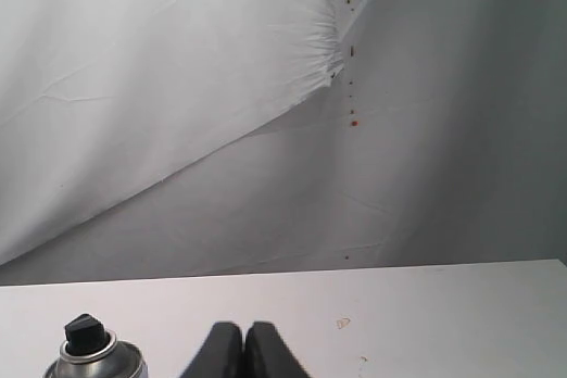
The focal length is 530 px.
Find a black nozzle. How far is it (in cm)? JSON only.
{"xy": [86, 334], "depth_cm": 30.3}
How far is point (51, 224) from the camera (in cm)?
99.7
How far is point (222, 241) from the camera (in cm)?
102.1
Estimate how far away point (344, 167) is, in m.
0.95
